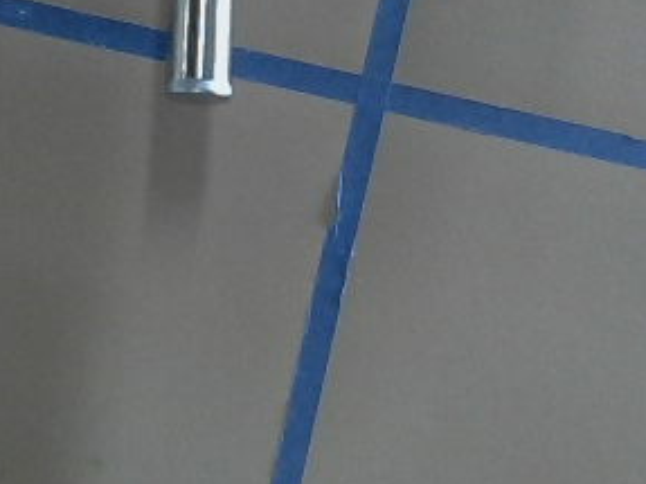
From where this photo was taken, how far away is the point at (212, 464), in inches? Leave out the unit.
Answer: 13.6
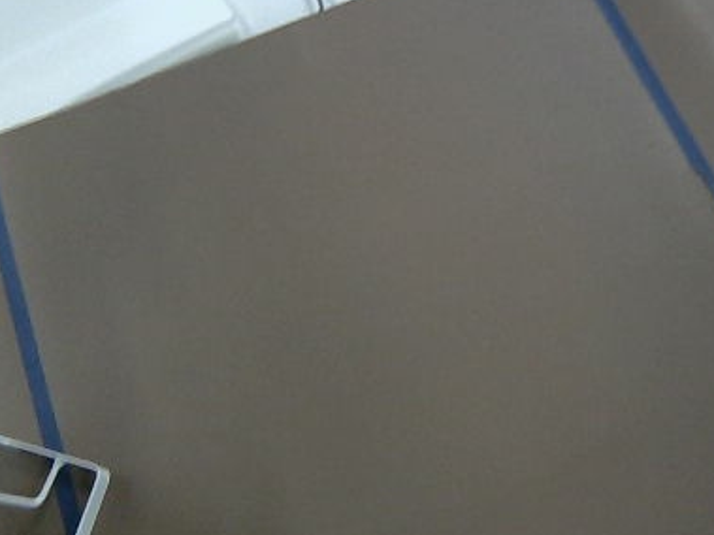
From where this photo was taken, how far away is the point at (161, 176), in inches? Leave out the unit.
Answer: 21.8
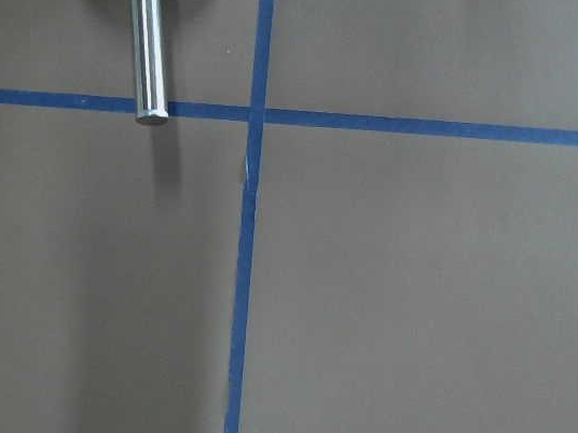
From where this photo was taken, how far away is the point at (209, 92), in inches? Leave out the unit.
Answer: 13.2
